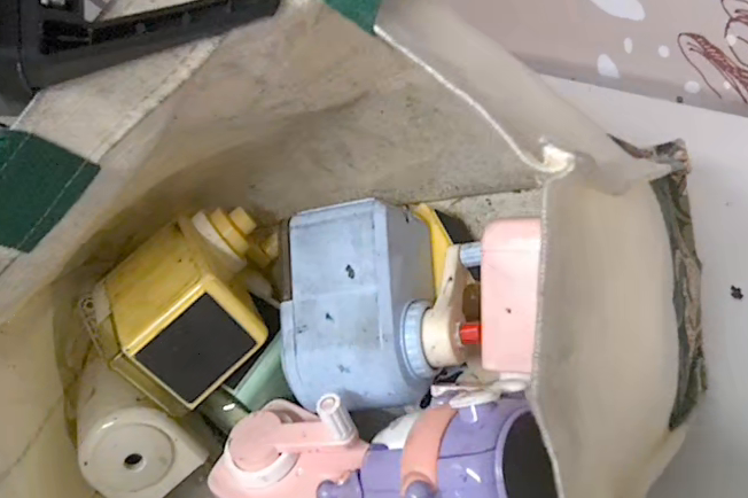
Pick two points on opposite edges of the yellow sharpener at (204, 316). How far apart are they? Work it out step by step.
Physical span ≈ 7.8 cm
Edges: (140, 244), (245, 361)
Span in the image = √((245 - 140)² + (361 - 244)²) = 157 px
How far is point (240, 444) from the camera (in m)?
0.355
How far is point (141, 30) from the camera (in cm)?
23.2
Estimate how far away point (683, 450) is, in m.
0.385
